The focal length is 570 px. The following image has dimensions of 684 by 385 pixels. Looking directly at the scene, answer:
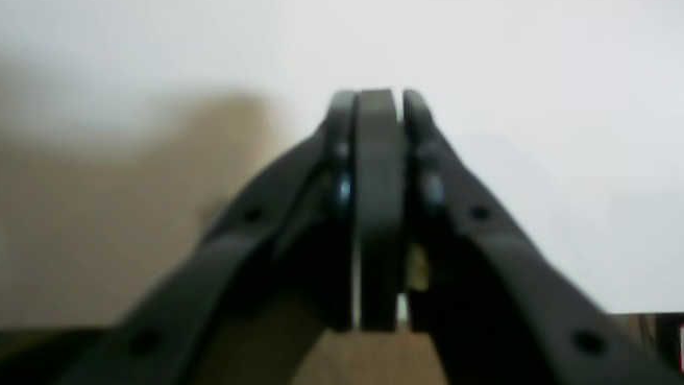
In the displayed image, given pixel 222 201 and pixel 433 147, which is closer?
pixel 433 147

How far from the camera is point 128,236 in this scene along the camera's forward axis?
19.0 cm

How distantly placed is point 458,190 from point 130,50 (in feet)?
0.402

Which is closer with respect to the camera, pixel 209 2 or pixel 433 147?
pixel 433 147

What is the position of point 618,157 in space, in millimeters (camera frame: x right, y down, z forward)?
(74, -10, 148)

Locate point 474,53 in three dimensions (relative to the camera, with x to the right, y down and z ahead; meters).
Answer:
(0.036, -0.038, 0.149)

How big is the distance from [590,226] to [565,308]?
0.317 ft

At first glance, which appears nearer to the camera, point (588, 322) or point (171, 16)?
point (588, 322)

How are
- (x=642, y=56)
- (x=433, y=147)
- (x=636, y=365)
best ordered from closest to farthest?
1. (x=636, y=365)
2. (x=433, y=147)
3. (x=642, y=56)

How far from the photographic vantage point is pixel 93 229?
0.193 m

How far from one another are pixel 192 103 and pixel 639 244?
0.134m

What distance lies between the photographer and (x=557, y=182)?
153 mm

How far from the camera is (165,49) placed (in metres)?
0.168

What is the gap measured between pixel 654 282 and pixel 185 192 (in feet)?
0.458

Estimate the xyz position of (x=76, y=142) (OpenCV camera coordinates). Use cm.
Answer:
(-8.4, -1.6, 18.4)

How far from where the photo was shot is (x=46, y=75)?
0.592 feet

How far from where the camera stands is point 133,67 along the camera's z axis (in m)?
0.172

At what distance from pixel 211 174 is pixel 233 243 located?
0.321 ft

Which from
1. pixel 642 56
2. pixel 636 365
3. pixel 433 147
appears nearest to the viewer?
pixel 636 365

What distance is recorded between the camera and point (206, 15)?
0.162 metres

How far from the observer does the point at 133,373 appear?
2.42 inches

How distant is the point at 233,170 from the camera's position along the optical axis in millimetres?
173
